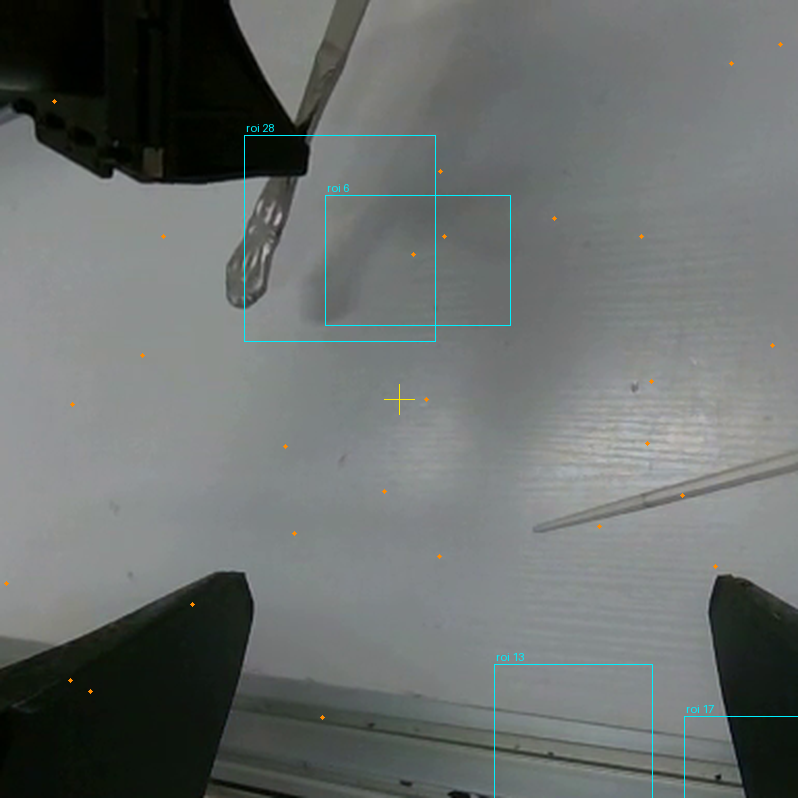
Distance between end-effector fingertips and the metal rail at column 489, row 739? Approximately 0.230 meters.
